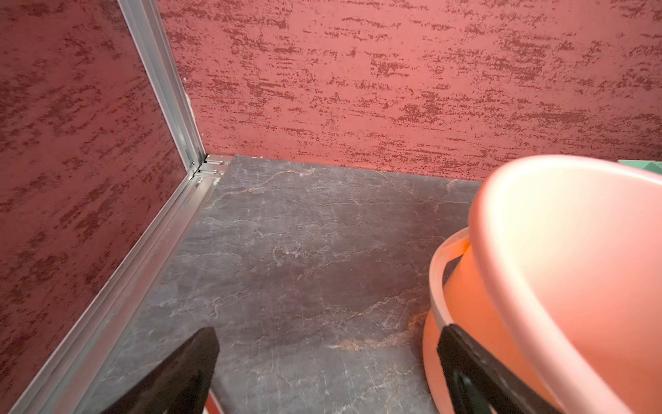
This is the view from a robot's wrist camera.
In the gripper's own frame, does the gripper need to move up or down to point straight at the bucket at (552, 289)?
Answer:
Down
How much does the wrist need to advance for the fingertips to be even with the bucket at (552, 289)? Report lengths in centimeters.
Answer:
9.3 cm
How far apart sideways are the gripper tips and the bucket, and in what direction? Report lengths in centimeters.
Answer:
Right 20.4 cm
